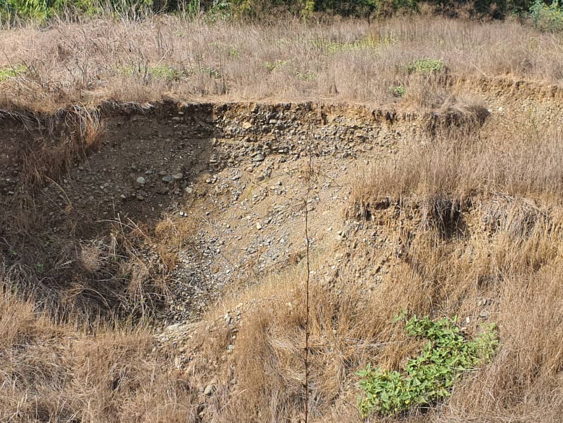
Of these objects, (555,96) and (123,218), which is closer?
(123,218)

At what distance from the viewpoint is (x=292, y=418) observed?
18.6 ft

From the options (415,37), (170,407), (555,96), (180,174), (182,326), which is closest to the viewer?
(170,407)

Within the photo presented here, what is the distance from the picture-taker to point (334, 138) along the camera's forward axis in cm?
837

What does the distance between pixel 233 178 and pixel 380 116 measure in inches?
73.2

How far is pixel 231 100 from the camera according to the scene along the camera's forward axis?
8.56 m

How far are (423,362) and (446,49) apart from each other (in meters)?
6.75

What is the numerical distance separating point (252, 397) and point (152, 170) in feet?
10.7

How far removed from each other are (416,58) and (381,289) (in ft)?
16.3

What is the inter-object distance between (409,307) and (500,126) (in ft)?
11.4

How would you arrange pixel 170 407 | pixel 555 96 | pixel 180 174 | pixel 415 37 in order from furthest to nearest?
pixel 415 37 → pixel 555 96 → pixel 180 174 → pixel 170 407

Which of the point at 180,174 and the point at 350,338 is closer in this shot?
the point at 350,338

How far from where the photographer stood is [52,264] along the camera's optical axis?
730 cm

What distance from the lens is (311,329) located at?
630 cm

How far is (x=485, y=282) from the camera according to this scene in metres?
6.59

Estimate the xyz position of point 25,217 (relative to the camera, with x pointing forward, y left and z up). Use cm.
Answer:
(762, 268, -7)

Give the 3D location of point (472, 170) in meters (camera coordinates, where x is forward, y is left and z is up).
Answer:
(7.13, -1.88, 0.40)

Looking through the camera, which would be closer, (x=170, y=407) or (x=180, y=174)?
(x=170, y=407)

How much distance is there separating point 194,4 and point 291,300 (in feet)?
34.1

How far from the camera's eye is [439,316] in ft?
21.3

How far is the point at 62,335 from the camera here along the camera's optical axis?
628cm

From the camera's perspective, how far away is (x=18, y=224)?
7.58 m

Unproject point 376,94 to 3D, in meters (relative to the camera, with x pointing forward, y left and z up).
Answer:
(8.83, -1.15, 1.40)
